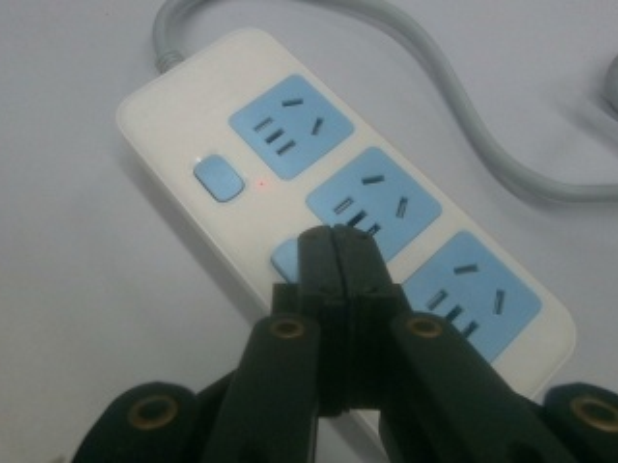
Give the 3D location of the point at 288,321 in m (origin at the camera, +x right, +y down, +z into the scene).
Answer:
(-0.004, 0.016, 0.075)

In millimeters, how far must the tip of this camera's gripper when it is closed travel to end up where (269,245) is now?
29

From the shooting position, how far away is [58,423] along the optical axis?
138 millimetres

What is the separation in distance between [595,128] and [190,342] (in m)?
0.198

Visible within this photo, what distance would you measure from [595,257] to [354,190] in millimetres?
106

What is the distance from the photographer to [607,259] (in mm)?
170

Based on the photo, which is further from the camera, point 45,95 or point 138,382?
point 45,95

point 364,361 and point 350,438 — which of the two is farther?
point 350,438

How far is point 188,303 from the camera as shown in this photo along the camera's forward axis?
15.4 centimetres

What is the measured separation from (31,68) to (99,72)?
0.104 ft

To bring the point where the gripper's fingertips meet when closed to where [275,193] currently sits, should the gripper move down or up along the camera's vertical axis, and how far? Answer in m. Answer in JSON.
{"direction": "up", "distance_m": 0.021}

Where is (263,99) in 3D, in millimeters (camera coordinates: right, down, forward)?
(-17, -49, 154)

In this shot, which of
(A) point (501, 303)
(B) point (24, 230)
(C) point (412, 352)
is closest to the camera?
(C) point (412, 352)

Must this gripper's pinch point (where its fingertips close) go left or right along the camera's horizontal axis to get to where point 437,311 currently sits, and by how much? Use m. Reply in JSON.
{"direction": "right", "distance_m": 0.034}

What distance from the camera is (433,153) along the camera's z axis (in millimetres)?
183

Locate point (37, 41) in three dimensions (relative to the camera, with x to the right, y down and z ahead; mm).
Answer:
(-130, -91, 194)

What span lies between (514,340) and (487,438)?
0.289 ft

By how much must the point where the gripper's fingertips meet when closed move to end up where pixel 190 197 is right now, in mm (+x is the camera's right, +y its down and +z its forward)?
(-45, -20, 27)

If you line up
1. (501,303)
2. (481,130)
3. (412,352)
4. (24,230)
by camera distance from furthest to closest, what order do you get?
1. (481,130)
2. (24,230)
3. (501,303)
4. (412,352)

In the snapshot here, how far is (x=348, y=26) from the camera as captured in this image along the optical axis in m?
0.206

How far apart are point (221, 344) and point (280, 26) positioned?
0.153 meters

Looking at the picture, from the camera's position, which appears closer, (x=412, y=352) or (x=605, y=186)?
(x=412, y=352)

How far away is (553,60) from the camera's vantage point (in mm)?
205

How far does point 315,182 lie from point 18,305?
0.391ft

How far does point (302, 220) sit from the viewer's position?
5.44 inches

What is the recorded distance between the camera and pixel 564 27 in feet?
0.696

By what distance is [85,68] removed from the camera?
0.190m
